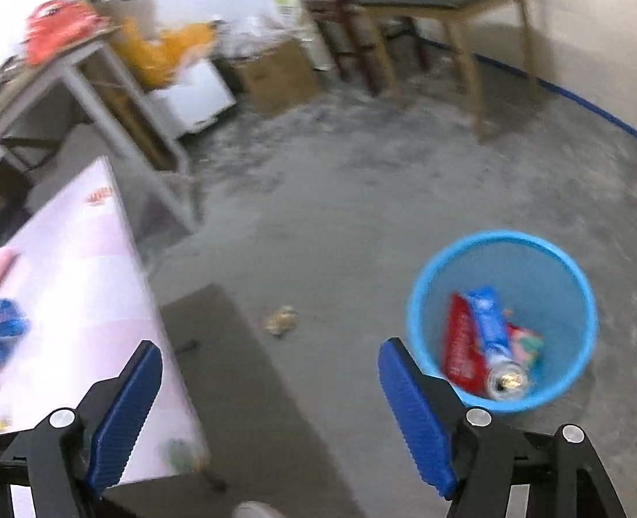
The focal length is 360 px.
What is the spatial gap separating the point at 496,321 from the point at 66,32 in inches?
50.48

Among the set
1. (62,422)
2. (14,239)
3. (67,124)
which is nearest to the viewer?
(62,422)

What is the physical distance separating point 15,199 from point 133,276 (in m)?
1.387

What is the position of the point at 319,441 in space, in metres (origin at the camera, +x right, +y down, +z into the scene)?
(0.009, 0.325, 0.581)

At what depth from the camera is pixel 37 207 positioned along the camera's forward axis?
1.085 m

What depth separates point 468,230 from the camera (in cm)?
74.5

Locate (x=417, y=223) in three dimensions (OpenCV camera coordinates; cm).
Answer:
(23.3, -8.2, 80.8)

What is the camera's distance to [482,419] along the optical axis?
0.076 m

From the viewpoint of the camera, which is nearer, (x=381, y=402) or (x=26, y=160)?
(x=381, y=402)

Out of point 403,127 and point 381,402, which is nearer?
point 381,402

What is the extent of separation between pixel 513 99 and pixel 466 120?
0.216m

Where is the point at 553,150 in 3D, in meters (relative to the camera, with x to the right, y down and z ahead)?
(0.653, -0.287, 0.786)

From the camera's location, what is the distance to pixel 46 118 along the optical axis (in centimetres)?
136.8

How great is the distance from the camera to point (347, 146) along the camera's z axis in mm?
1094

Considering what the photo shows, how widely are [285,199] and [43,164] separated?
3.850 feet

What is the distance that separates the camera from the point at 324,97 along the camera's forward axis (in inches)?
54.41

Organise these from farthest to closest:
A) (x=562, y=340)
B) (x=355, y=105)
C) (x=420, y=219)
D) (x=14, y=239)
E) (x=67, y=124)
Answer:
(x=67, y=124), (x=355, y=105), (x=420, y=219), (x=14, y=239), (x=562, y=340)

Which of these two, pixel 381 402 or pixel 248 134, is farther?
pixel 248 134

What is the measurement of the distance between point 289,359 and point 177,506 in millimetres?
399

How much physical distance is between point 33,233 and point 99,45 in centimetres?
86.5

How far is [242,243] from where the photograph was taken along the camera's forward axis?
0.980m

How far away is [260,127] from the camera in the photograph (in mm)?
1405

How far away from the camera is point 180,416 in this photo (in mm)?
213
